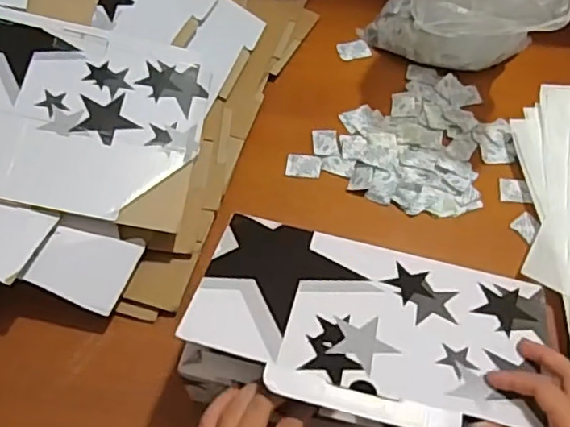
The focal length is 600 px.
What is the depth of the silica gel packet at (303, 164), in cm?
69.3
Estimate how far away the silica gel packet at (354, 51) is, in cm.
79.6
